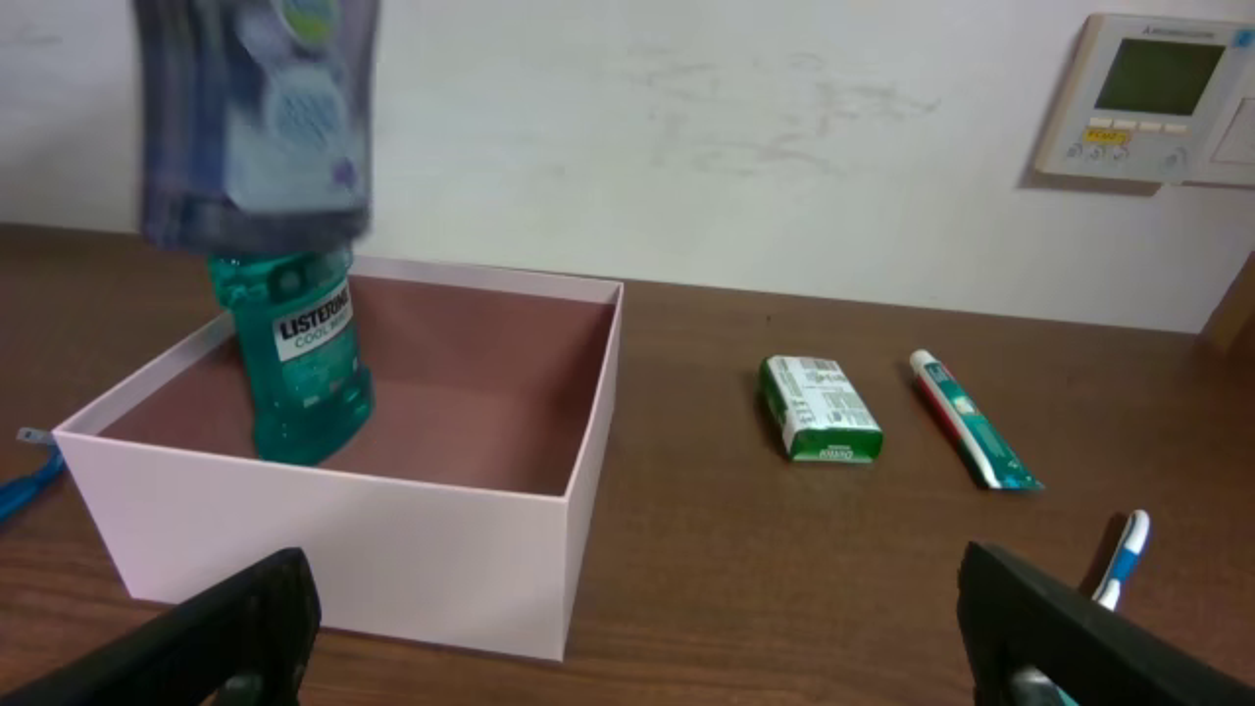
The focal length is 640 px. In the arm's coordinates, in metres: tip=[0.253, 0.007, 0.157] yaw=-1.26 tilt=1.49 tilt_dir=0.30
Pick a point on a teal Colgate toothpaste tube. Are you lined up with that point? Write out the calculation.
Teal Colgate toothpaste tube: pixel (995, 463)
Going straight down, the gripper lands: below the image
Gap right in the image ≈ 0.245 m
Gap up in the image ≈ 0.245 m
Image right, in the arm's axes = (cos(yaw), sin(yaw)) = (cos(-1.26), sin(-1.26)) = (0.306, -0.952)
Image up, in the arm's axes = (-sin(yaw), cos(yaw)) = (0.952, 0.306)
Move = gap right × image right + gap up × image up = 0.245 × (0.306, -0.952) + 0.245 × (0.952, 0.306) = (0.308, -0.158) m
Target = tip + move = (0.253, 0.007) + (0.308, -0.158) = (0.561, -0.151) m
Length of the move = √(0.308² + (-0.158)²) = 0.346 m
Lined up (within 0.02 m)? 0.346 ≥ 0.02, so no
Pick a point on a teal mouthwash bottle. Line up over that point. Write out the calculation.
Teal mouthwash bottle: pixel (285, 297)
Going straight down, the gripper lands: below the image
Gap right in the image ≈ -0.155 m
Gap up in the image ≈ 0.206 m
Image right, in the arm's axes = (cos(yaw), sin(yaw)) = (cos(-1.26), sin(-1.26)) = (0.306, -0.952)
Image up, in the arm's axes = (-sin(yaw), cos(yaw)) = (0.952, 0.306)
Move = gap right × image right + gap up × image up = -0.155 × (0.306, -0.952) + 0.206 × (0.952, 0.306) = (0.149, 0.211) m
Target = tip + move = (0.253, 0.007) + (0.149, 0.211) = (0.402, 0.218) m
Length of the move = √(0.149² + 0.211²) = 0.258 m
Lined up already (within 0.02 m)? 0.258 ≥ 0.02, so no
